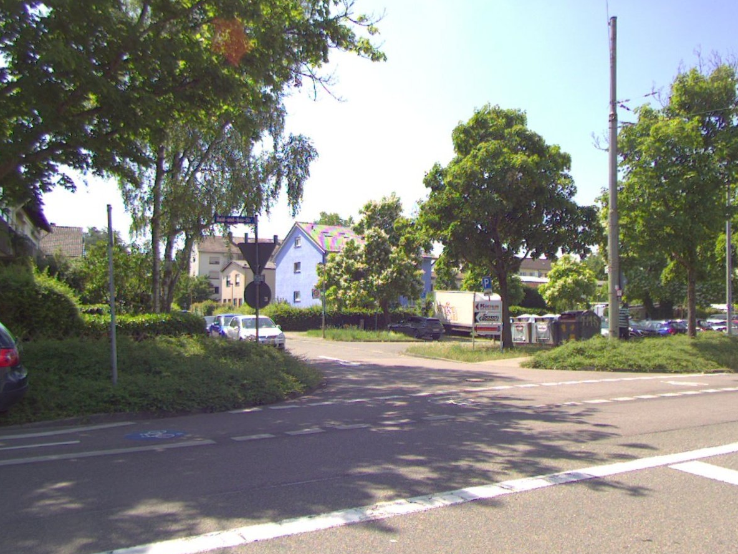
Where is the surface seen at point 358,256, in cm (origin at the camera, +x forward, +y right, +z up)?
(4212, -79, 138)

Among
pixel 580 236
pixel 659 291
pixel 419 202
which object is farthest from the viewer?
pixel 659 291

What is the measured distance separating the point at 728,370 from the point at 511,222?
13.5 metres

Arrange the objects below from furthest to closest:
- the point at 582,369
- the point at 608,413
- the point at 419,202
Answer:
the point at 419,202 → the point at 582,369 → the point at 608,413

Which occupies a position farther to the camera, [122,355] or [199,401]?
[122,355]

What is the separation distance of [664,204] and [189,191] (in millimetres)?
15906

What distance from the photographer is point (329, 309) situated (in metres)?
47.8

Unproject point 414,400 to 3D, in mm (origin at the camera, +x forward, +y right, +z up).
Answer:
(9894, 730, -1932)

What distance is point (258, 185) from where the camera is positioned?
19.5m

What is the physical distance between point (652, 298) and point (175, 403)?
72.5 m

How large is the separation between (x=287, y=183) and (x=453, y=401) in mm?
11352

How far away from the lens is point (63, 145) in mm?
11660

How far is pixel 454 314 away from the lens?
145 feet

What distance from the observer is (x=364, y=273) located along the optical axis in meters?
45.6

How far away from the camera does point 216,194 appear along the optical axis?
17.8 meters

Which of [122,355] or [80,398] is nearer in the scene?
[80,398]

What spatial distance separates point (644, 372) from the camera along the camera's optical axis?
15012 mm

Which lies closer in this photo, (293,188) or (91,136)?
(91,136)

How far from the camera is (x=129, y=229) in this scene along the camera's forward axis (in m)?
22.2

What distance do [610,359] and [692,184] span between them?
775cm

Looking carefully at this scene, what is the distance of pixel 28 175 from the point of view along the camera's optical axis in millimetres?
10779

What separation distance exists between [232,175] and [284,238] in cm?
4591

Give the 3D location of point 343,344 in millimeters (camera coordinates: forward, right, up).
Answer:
(26593, -1113, -2832)
